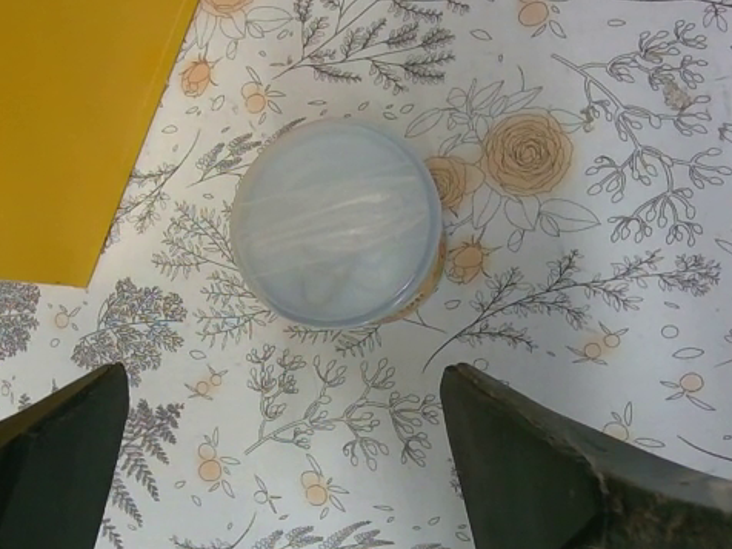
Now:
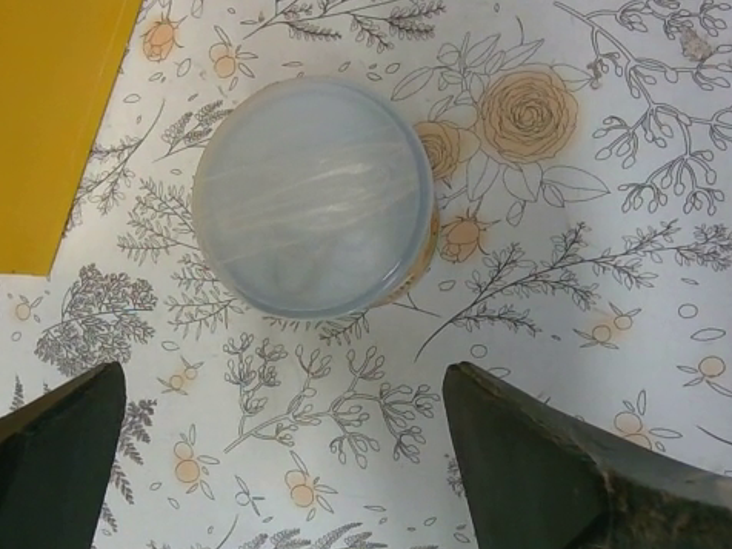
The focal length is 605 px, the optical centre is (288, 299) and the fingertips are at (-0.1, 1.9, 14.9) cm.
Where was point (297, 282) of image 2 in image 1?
[321, 295]
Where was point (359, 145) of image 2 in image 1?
[377, 177]
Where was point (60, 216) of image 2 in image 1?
[100, 233]
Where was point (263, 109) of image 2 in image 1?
[292, 144]
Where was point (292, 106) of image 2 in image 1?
[321, 143]
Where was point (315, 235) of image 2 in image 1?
[337, 255]
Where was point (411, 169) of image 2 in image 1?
[423, 200]
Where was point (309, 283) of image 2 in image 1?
[331, 296]
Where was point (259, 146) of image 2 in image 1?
[290, 177]
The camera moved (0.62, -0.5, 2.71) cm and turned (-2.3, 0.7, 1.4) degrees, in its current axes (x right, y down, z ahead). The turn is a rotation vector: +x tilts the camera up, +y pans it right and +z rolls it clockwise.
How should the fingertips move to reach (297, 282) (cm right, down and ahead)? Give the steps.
In image 1: (321, 295)
Lens distortion: small
Without the rotation = (321, 295) rotated by (2.3, -0.7, -1.4) degrees = (313, 270)
Parallax in x = 313 − 297 = 16 px
Pixels from centre = 313 − 288 = 25 px
Depth = (focal length × move right − pixels from centre × move ahead) / parallax = (605 × 0.62 − 25 × 2.71) / 16 = (375.1 − 67.75) / 16 = 307.35 / 16 = 19.2 cm
Right of the camera = (x − centre x) × depth / focal length = (297 − 288) × 19.2 / 605 = 0.3 cm
Down from the camera = (y − centre y) × depth / focal length = (282 − 299) × 19.2 / 605 = -0.5 cm
Offset = (right, down, depth) − fingertips = (0.3, -0.5, 19.2) − (-0.1, 1.9, 14.9) = (0.4, -2.4, 4.3) cm
Between the fingers? no
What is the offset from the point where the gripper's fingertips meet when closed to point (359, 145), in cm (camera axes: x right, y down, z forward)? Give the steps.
In image 1: (377, 177)
Lens distortion: small
Without the rotation = (377, 177) rotated by (2.3, -0.7, -1.4) degrees = (367, 150)
Parallax in x = 367 − 359 = 8 px, too small to triangulate
Depth by eye ≈ 17.8 cm
Right of the camera = (x − centre x) × depth / focal length = (359 − 288) × 17.8 / 605 = 2.1 cm
Down from the camera = (y − centre y) × depth / focal length = (145 − 299) × 17.8 / 605 = -4.5 cm
Offset = (right, down, depth) − fingertips = (2.1, -4.5, 17.8) − (-0.1, 1.9, 14.9) = (2.2, -6.4, 2.9) cm
Between the fingers? no
